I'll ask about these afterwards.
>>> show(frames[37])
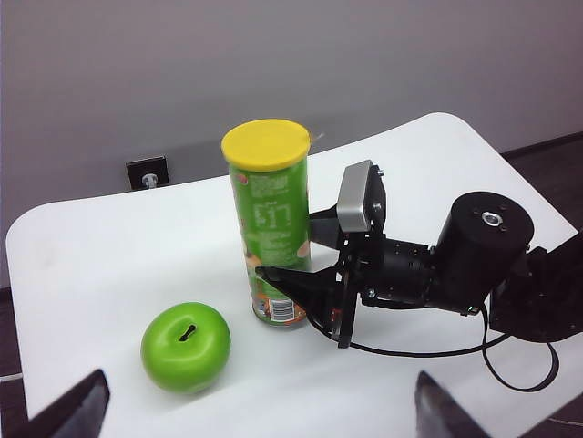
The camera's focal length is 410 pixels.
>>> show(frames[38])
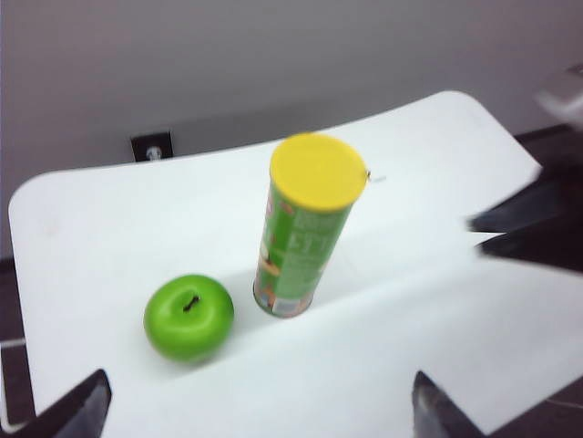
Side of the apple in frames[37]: left.
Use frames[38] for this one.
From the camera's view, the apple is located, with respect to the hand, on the left.
